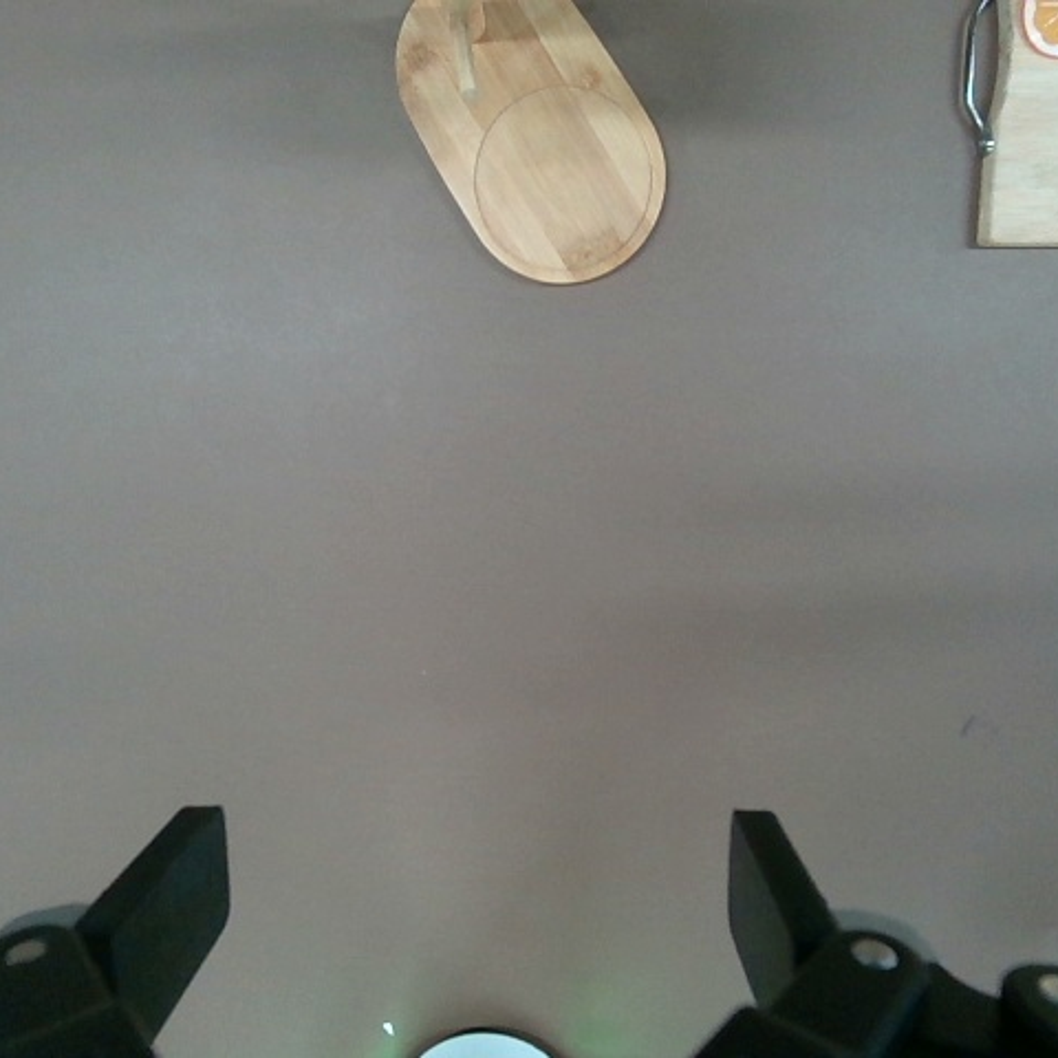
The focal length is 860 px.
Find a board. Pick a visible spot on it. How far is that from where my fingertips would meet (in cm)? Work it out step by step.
Where the fingertips would meet: pixel (478, 861), depth ≈ 16.4 cm
Board: pixel (541, 142), depth ≈ 57.3 cm
Forward = object depth - fingertip depth = 57.3 - 16.4 = 40.9 cm
Right of the fingertips ≈ 1.7 cm
Down from the fingertips ≈ -32.9 cm
Total distance = √(forward² + right² + down²) = √(40.9² + 1.7² + (-32.9)²) = 52.5 cm
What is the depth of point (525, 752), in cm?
65.8
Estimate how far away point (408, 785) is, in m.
0.664
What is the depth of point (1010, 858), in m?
0.669
